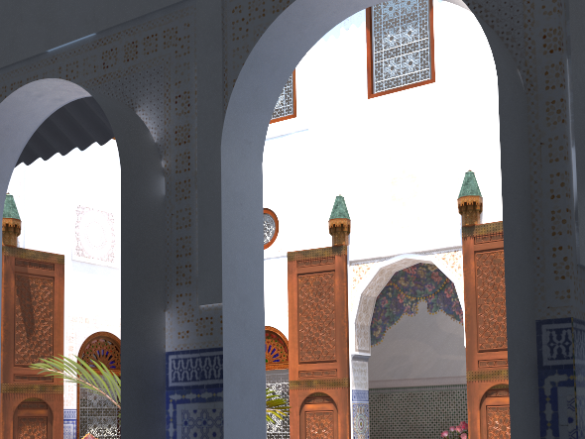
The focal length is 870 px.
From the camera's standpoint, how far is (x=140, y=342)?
6.88ft

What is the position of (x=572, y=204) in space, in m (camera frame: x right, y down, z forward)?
(0.54, -0.03, 1.65)

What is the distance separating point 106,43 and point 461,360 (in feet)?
23.9

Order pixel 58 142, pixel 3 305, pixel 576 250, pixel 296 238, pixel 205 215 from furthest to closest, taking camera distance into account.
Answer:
pixel 296 238, pixel 3 305, pixel 58 142, pixel 205 215, pixel 576 250

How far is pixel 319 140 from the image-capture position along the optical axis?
25.7 feet

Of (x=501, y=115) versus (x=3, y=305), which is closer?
(x=501, y=115)

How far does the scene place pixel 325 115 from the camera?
7853mm

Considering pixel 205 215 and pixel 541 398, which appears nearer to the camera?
pixel 541 398

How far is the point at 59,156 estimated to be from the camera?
317 inches

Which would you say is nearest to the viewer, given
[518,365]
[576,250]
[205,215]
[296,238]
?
[518,365]

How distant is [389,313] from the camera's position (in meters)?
7.41

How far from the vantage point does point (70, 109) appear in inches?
135

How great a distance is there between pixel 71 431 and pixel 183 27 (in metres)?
6.01

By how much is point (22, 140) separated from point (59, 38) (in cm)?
31

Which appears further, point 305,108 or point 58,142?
point 305,108

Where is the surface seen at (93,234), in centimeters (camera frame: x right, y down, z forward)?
(-182, 15, 820)

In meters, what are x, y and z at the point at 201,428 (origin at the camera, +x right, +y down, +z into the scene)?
(-0.22, 0.50, 2.05)

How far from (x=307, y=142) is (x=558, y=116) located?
6.27 meters

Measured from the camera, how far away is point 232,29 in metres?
2.22

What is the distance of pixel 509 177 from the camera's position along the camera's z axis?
5.22 ft

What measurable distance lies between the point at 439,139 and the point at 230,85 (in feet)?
16.8

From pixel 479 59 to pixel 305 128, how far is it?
1.69 meters

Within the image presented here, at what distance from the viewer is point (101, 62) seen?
8.14 feet
